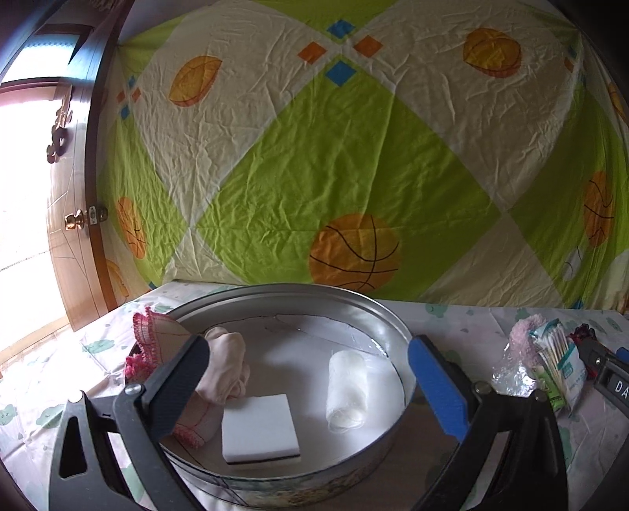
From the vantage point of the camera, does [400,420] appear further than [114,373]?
No

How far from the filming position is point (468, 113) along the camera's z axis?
0.784 feet

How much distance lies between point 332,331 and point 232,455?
8.32 inches

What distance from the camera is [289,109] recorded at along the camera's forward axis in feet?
1.034

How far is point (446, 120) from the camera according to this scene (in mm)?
255

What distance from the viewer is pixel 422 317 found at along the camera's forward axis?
0.345 metres

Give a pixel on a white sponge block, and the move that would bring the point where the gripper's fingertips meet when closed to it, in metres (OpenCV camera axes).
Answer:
[259, 429], offset (-0.035, 0.081, 0.012)

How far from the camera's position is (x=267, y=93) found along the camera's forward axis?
1.029 ft

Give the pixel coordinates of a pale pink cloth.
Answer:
(225,365)

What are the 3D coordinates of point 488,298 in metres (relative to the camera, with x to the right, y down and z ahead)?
(0.330, 0.054, 0.347)

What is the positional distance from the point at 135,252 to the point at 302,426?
0.622 meters

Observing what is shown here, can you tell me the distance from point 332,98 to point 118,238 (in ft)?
2.357

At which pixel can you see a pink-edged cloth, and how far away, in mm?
[157, 337], 198 mm

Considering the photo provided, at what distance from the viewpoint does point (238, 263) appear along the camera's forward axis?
44.2 centimetres

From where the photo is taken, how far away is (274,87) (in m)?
0.307

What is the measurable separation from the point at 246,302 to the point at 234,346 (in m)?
0.114

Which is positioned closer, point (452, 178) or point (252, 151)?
point (452, 178)

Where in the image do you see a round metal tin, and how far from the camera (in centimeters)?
[393, 396], 19.6 centimeters

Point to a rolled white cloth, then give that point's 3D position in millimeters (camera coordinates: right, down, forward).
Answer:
[348, 386], at (33, 97, 178)

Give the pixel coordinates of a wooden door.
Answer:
(74, 220)

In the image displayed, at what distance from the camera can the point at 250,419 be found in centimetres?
15.1

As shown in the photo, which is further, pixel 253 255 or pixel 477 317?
pixel 253 255

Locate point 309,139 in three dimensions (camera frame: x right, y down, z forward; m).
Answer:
(0.003, -0.194, 0.324)
